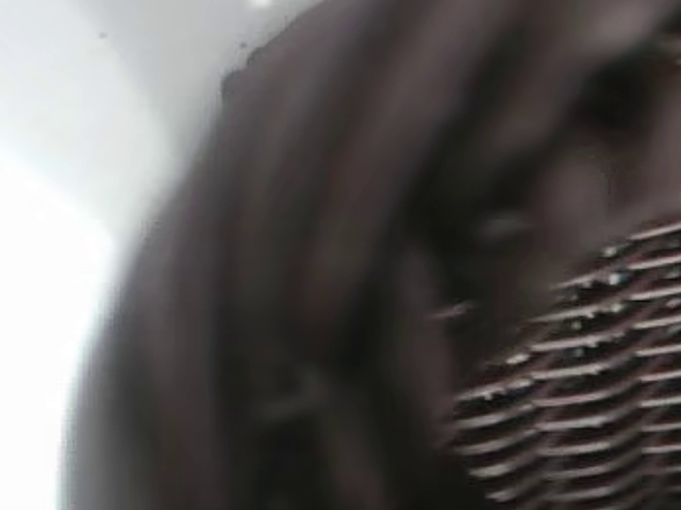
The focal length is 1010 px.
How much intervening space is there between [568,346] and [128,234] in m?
0.080

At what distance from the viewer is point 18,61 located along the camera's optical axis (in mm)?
136

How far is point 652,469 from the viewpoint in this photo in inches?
7.69

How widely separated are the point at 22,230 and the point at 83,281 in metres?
0.012

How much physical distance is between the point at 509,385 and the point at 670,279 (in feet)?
0.113

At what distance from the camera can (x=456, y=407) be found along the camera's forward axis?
0.580 ft

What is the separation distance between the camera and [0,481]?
0.158 metres

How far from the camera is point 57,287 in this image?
0.490 feet

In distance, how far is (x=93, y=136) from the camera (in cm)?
14.3

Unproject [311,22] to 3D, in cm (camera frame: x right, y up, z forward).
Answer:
(-0.4, 3.3, 14.7)

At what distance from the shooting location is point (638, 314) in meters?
0.181

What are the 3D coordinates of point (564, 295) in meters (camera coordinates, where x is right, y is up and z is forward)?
(0.039, -0.007, 0.175)

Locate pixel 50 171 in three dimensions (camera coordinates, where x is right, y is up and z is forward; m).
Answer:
(-0.041, 0.012, 0.143)

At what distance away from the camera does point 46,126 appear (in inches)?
5.53

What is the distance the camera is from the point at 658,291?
0.181m
